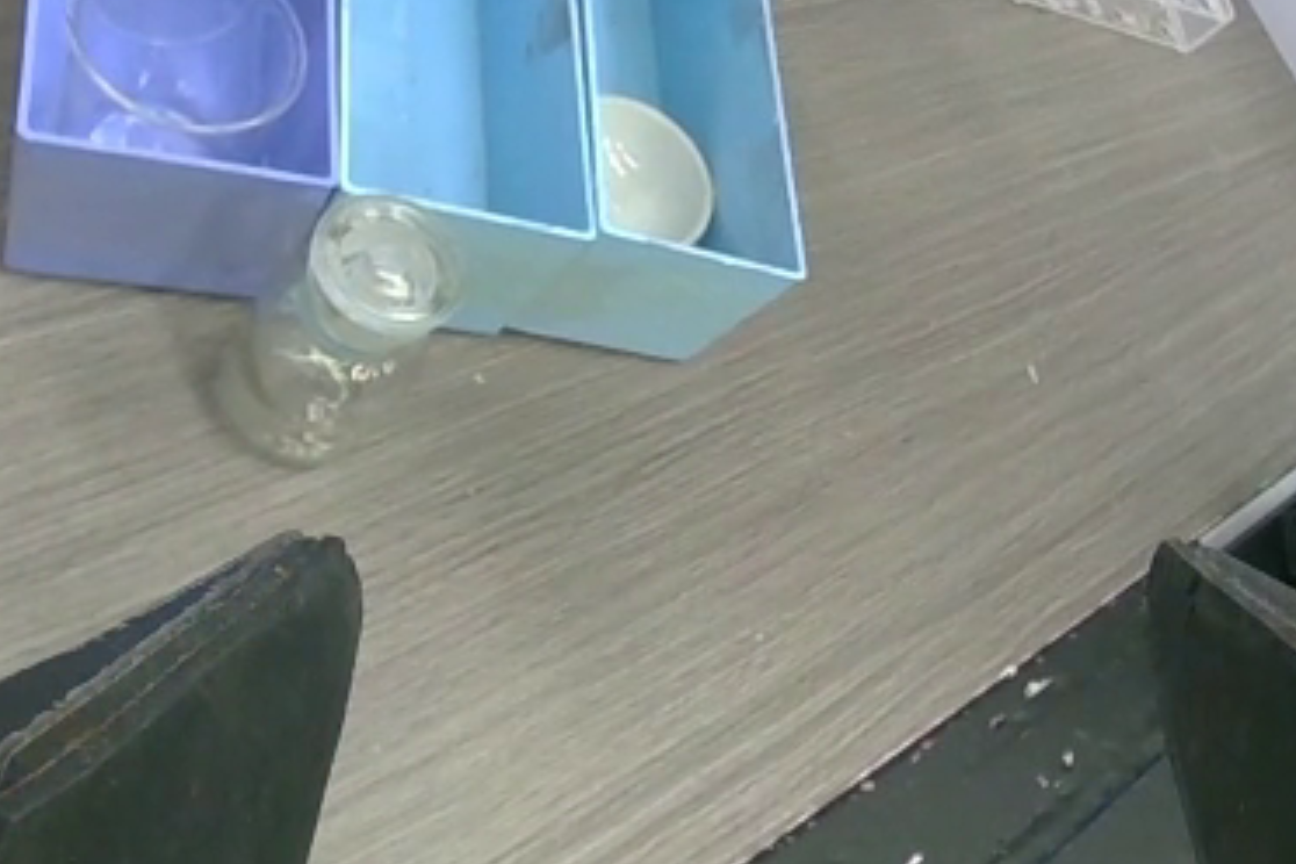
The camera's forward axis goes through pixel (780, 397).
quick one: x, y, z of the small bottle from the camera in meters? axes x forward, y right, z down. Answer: (0.342, -0.114, -0.011)
